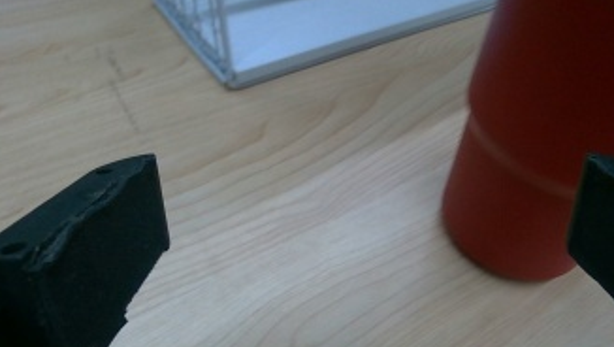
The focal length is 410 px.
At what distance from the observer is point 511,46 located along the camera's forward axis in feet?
0.438

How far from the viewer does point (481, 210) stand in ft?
0.579

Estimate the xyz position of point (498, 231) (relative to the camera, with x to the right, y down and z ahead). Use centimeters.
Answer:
(8.5, 2.5, 17.5)

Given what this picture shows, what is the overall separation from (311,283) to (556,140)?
4.70 inches

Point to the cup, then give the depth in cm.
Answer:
(579, 121), 12.3 cm

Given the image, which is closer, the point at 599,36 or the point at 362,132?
the point at 599,36

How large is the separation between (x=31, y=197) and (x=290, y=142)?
14.6cm

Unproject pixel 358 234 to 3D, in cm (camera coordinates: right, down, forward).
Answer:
(2.7, 3.2, 20.9)

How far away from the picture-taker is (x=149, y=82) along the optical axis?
11.85 inches

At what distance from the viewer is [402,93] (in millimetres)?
290

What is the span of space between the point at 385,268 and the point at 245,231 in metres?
0.074

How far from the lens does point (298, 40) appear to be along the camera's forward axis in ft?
1.027

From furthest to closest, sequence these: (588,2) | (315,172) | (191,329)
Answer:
(315,172)
(191,329)
(588,2)

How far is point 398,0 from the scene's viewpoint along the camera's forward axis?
1.177ft

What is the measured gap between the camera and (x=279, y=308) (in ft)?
0.606

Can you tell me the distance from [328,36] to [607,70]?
0.230 m

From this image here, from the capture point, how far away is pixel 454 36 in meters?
0.342

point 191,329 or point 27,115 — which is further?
point 27,115
